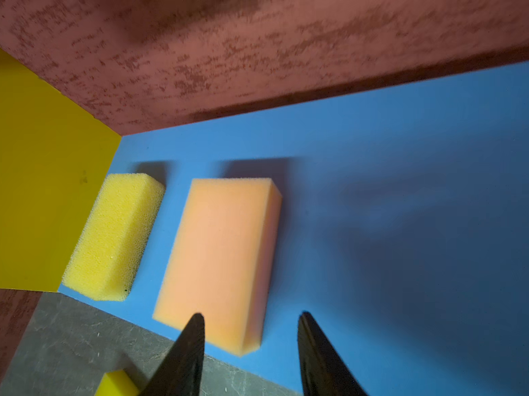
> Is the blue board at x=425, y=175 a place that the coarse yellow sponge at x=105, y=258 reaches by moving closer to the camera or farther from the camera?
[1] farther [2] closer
[2] closer
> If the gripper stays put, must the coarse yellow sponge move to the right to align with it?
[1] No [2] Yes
[2] Yes
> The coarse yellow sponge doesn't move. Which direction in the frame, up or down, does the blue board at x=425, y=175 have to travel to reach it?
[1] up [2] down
[2] down
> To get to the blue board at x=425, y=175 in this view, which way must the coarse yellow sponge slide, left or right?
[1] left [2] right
[2] right
